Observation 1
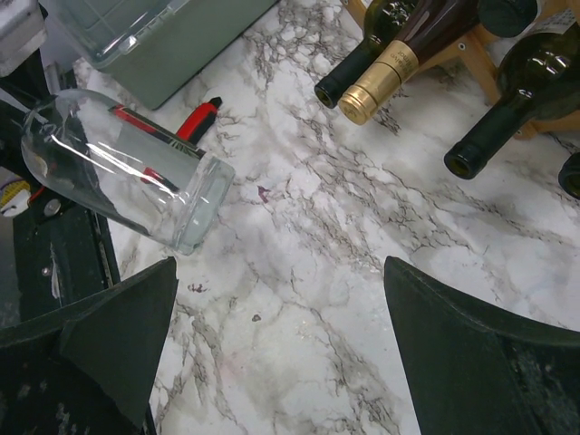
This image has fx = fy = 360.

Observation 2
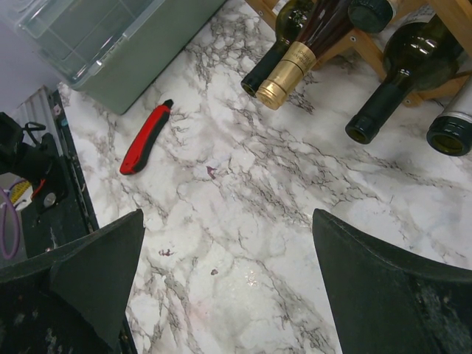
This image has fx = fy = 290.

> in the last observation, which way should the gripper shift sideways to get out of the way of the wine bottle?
Left
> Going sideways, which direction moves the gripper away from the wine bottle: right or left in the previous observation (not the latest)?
Left
